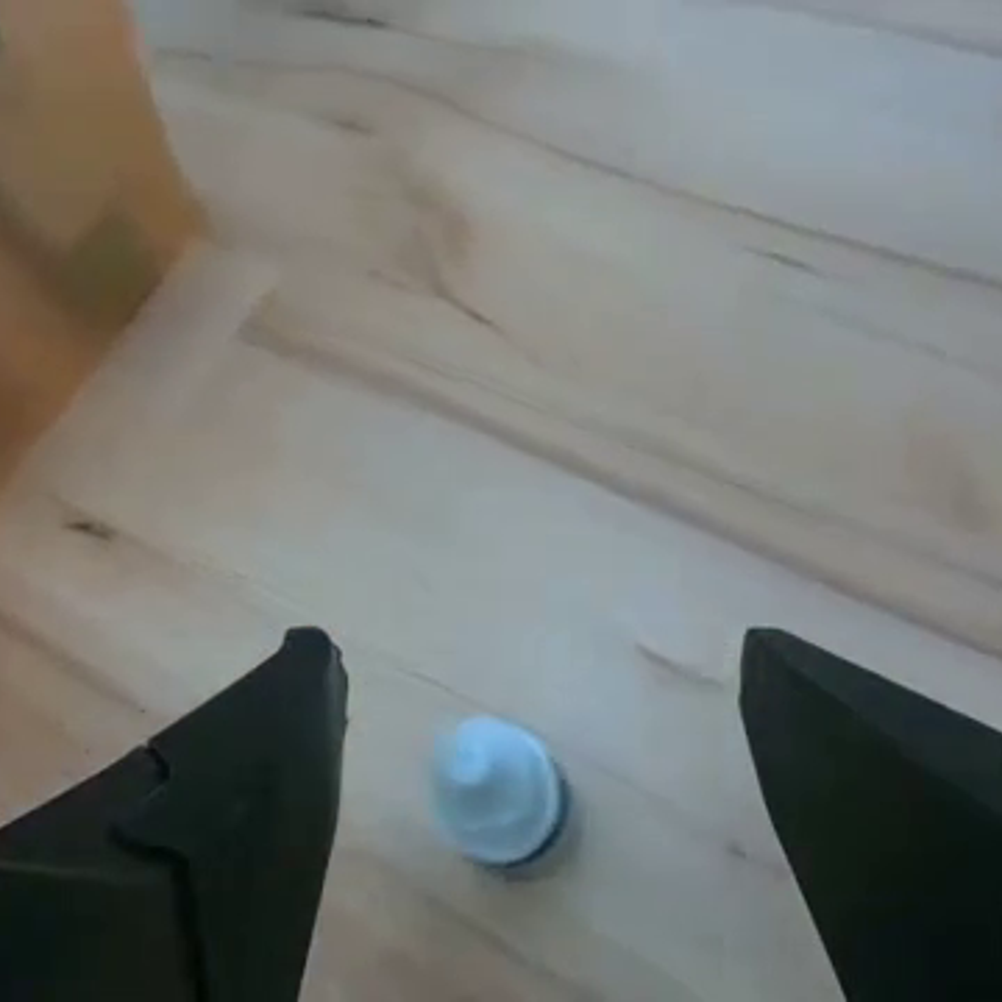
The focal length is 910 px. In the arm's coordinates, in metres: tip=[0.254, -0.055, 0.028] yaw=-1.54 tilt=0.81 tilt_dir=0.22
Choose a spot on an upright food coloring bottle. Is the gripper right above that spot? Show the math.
Upright food coloring bottle: at (499, 789)
Where the gripper would land: (575, 735)
Error right in the picture ~ -0.006 m
Error up in the picture ~ -0.014 m
Picture right, in the arm's axes = (cos(yaw), sin(yaw)) = (cos(-1.54), sin(-1.54)) = (0.031, -1.000)
Picture up, in the arm's axes = (-sin(yaw), cos(yaw)) = (1.000, 0.031)
Move = error right * picture right + error up * picture up = -0.006 * (0.031, -1.000) + (-0.014) * (1.000, 0.031) = (-0.014, 0.006) m
Goal = tip + move = (0.254, -0.055) + (-0.014, 0.006) = (0.240, -0.049) m
Length of the move = sqrt((-0.014)**2 + 0.006**2) = 0.015 m
Lined up (within 0.02 m)? 0.015 < 0.02, so yes
